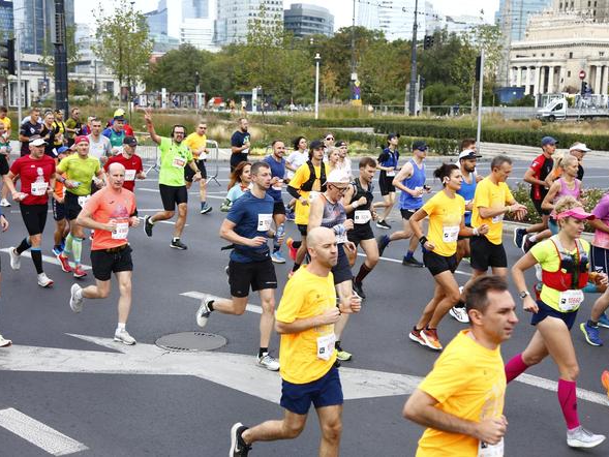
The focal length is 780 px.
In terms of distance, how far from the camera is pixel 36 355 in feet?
25.2

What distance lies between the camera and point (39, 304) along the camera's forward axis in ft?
31.5

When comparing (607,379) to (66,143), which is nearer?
(607,379)

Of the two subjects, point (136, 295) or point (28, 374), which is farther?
point (136, 295)

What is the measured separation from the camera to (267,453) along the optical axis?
18.5ft

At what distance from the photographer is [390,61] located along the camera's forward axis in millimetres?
75045

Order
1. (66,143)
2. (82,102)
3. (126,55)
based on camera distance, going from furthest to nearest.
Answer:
(82,102), (126,55), (66,143)

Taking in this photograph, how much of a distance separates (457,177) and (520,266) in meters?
1.86

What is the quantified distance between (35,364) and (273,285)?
7.80ft

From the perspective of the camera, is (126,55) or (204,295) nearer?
(204,295)

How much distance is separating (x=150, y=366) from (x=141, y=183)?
1672cm

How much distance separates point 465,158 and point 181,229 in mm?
5690

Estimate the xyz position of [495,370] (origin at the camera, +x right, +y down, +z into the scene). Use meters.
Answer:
(0.88, 0.66, 3.64)

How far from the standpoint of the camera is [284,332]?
190 inches

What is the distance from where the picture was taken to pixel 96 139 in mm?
13605

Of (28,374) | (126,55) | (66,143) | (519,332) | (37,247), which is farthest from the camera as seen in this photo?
(126,55)

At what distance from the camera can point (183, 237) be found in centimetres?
1450

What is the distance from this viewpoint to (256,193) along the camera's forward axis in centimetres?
772

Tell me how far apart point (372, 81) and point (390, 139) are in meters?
60.0

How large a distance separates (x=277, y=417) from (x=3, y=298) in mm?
5213

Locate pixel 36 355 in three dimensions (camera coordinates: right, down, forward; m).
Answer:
(-2.64, 1.25, 7.69)

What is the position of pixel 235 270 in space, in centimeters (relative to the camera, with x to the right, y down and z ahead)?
(-67, 40, 757)

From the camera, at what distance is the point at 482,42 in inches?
2128
